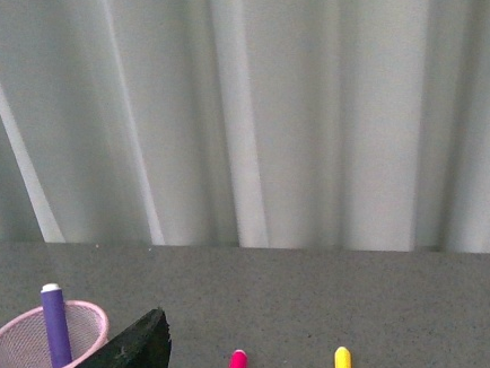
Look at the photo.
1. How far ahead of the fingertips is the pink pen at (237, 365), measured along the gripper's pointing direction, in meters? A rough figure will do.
Around 0.24 m to go.
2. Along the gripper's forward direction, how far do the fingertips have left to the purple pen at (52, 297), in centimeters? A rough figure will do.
The purple pen at (52, 297): 21 cm.
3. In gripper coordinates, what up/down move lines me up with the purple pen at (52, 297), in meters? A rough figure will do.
It's 0.17 m down.
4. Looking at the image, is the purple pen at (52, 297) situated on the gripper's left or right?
Should be left.
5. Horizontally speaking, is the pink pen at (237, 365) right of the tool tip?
no
